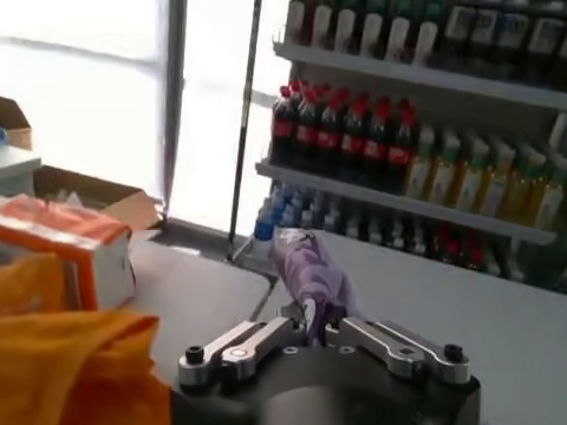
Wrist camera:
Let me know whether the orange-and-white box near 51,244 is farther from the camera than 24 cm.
yes
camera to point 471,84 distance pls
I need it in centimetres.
101.9 cm
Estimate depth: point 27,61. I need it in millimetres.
2145 mm
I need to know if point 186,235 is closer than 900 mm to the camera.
no
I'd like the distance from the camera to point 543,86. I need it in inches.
40.0 in
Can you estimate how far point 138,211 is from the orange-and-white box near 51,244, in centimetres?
168.9 cm
